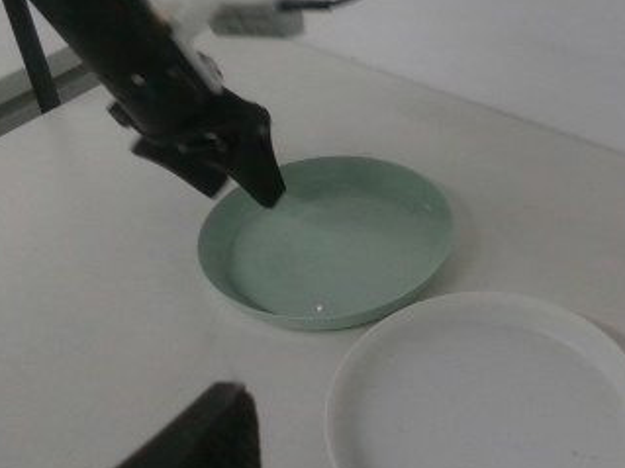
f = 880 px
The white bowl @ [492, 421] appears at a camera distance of 51.4 cm.
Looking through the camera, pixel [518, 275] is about 60.4 cm away.
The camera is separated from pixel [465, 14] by 74.6 cm.
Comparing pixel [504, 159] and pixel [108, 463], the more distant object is pixel [504, 159].
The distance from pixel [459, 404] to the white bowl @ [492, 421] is 2.3 cm.
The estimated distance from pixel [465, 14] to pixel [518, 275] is 26.0 cm.
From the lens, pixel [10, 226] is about 73.4 cm away.
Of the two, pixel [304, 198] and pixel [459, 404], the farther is pixel [304, 198].
